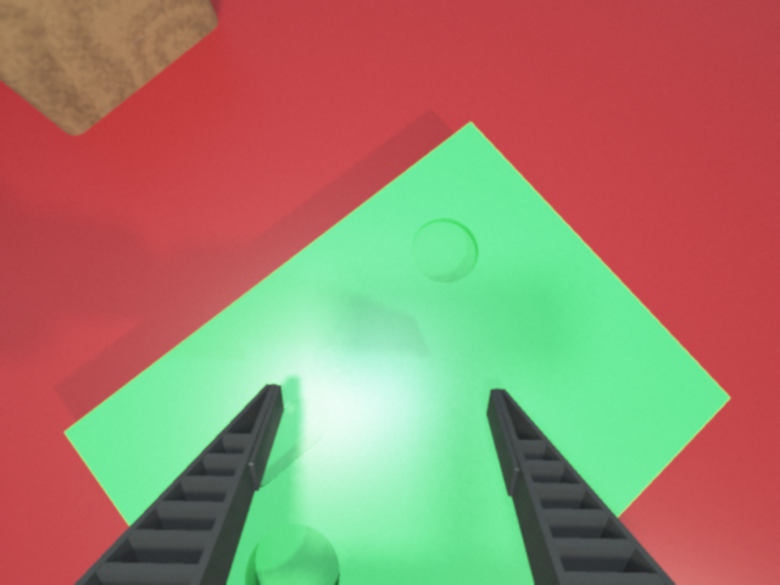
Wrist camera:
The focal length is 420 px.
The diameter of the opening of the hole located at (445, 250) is 2.8 cm.
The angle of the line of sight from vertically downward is 12°.
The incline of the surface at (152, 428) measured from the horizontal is 0°.
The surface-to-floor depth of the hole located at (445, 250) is 0.4 cm.
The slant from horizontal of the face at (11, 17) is 90°.
